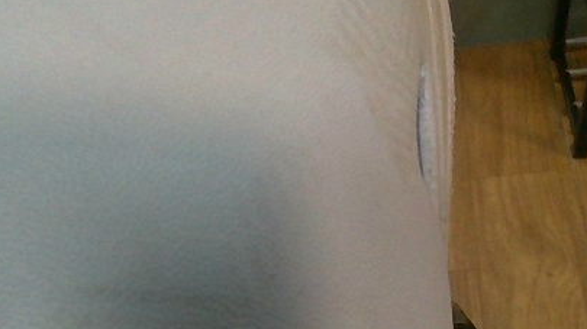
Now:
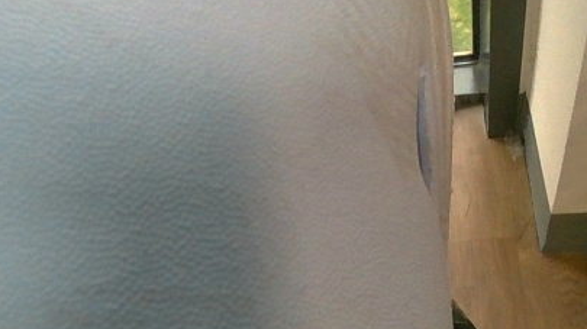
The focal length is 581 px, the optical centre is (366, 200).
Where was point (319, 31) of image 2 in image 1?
moved
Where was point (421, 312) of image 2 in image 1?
on the gripper
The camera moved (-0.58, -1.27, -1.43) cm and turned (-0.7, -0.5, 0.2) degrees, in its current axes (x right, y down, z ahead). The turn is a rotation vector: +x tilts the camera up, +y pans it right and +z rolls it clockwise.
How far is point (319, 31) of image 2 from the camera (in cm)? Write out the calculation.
Same point in image 1: it moved, so can't triangulate
Estimated depth ≈ 6.1 cm
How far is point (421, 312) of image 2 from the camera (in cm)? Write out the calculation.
Same point in image 1: it moves with the camera, so can't triangulate
Estimated depth ≈ 6.9 cm
